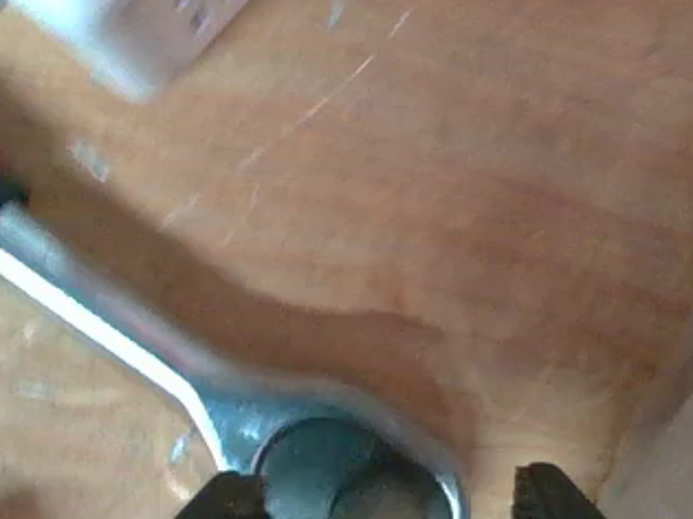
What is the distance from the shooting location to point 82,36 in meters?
0.094

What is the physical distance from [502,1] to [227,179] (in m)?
0.055

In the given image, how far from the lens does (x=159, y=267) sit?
139mm

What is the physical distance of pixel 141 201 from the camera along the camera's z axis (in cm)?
13.9

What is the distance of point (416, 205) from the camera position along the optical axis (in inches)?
5.57

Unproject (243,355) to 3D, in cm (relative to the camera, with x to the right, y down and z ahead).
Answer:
(-1.7, 1.5, 14.0)

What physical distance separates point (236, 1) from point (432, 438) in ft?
0.249

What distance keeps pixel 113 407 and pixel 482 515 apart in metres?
0.063

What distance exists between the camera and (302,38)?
14.0 centimetres

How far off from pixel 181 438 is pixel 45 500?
2.3 cm

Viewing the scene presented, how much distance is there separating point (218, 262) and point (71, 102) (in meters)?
0.035

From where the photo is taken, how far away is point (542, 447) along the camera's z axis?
0.470ft

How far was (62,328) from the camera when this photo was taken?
13.8cm

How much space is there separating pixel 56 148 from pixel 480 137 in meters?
0.069

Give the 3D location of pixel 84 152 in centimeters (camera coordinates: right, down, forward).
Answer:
(-4.2, -1.7, 13.8)

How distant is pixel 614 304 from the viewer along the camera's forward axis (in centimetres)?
14.4

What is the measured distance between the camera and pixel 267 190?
0.460 ft

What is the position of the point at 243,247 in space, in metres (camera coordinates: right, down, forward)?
(-0.017, -0.002, 0.140)
